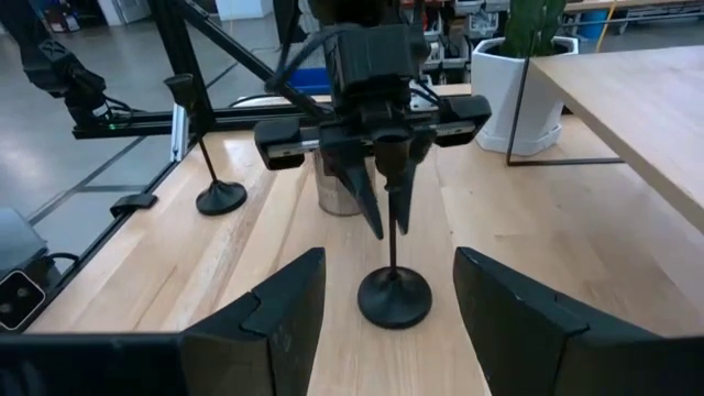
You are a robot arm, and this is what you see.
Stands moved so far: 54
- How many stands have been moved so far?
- So far, 54 stands have been moved.
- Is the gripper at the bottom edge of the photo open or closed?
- It is open.
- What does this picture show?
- A robot's wrist camera looks over a wooden table where another black robot gripper is at a thin black stand with a round base.
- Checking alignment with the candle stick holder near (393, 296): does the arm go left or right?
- Right.
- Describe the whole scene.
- A wooden table holds two slender black stands with round bases, and a black robot arm reaches down to the nearer one. The open jaws of the camera's own gripper fill the bottom corners. Behind are a cactus in a white pot, a metal can, a black metal frame and a grey floor.
